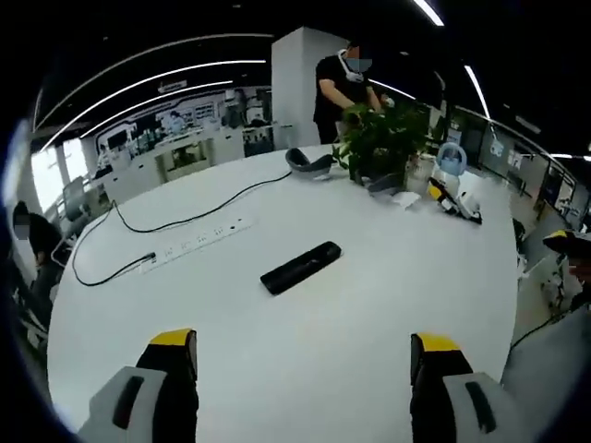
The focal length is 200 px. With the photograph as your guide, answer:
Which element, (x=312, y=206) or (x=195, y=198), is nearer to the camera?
(x=312, y=206)

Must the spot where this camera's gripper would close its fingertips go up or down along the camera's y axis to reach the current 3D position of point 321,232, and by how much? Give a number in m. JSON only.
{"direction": "up", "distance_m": 0.061}

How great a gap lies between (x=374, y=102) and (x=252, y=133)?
2064 mm

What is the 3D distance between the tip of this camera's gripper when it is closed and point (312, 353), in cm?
12.6

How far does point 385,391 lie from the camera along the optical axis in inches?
6.33

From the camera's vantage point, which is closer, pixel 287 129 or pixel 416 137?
pixel 416 137

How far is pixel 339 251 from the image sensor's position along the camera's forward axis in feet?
1.133

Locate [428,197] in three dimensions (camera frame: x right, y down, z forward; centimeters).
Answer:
(42.1, -13.8, 56.2)

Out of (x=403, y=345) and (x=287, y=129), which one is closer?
(x=403, y=345)

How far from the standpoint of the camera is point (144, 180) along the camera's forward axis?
169.2 centimetres

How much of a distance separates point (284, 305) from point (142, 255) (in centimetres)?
36.7

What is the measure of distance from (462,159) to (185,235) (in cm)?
86.8

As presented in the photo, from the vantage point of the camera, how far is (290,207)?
489 millimetres

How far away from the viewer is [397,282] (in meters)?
0.294

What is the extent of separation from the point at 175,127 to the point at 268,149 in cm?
332.5

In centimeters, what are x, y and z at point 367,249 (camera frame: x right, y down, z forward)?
(11.7, 2.4, 36.1)

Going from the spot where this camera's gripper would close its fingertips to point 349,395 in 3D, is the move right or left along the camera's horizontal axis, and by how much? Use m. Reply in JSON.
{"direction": "right", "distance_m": 0.052}

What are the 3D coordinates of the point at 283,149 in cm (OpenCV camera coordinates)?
(-36.0, -139.2, 284.2)

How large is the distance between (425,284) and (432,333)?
96 mm

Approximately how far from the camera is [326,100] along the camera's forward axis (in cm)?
110.5

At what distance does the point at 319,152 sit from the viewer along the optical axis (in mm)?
966

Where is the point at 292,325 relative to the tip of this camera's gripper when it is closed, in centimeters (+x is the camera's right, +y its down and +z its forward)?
(-1.6, 6.7, 11.7)

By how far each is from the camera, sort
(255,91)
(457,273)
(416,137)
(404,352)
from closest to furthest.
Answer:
(404,352), (457,273), (416,137), (255,91)

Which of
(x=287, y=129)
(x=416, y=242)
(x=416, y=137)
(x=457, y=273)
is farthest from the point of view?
(x=287, y=129)

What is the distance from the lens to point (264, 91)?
5.105 meters

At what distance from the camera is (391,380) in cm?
17.1

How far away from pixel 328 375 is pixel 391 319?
120 millimetres
